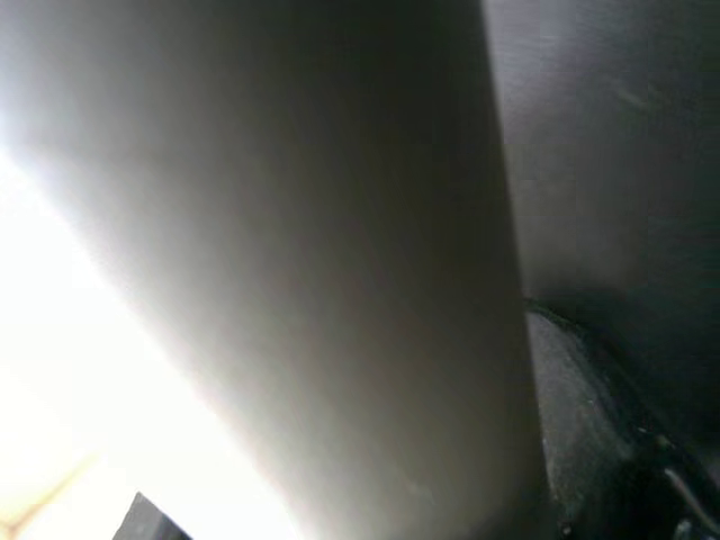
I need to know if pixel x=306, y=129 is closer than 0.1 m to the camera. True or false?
True
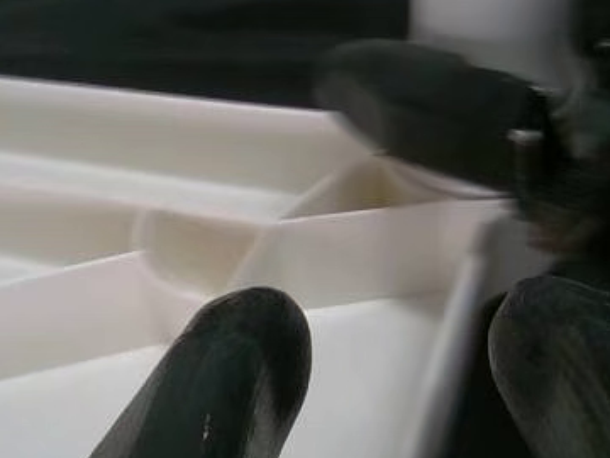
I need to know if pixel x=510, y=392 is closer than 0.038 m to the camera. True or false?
False
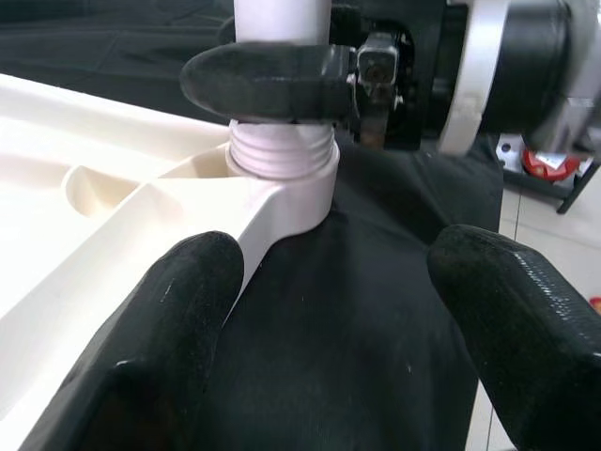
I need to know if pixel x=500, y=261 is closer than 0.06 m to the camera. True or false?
False
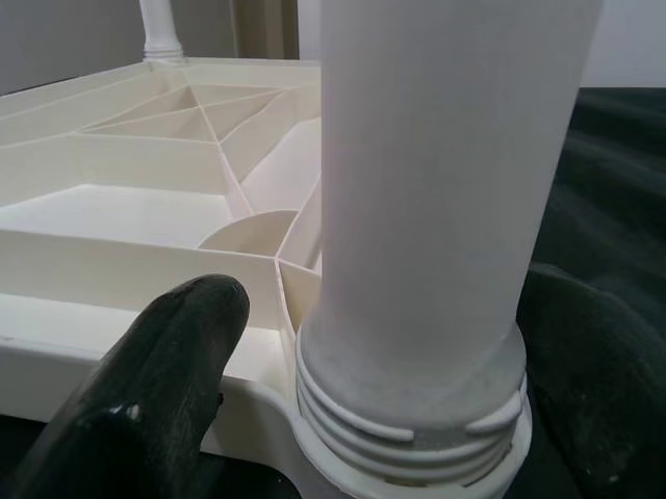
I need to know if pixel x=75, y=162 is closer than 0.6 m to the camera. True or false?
True
